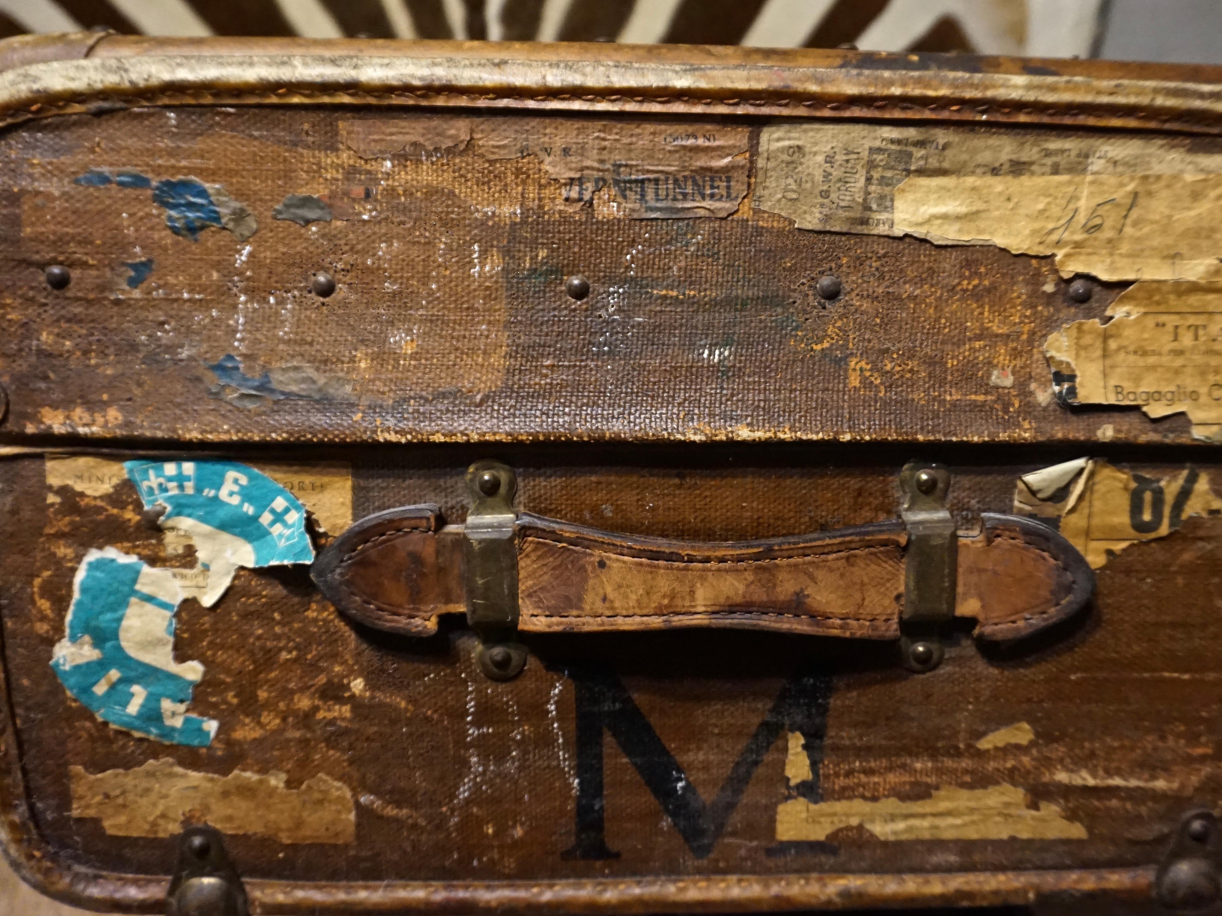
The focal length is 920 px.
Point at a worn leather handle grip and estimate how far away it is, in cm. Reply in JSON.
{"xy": [700, 576], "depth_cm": 26.8}
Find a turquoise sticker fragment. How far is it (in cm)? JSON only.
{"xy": [151, 597], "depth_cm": 27.4}
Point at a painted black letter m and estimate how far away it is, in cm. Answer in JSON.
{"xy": [664, 765], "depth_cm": 29.7}
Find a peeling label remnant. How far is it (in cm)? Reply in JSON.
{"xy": [1073, 196], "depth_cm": 26.2}
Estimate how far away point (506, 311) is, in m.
0.261
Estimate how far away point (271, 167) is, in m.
0.255
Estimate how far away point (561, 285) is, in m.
0.262
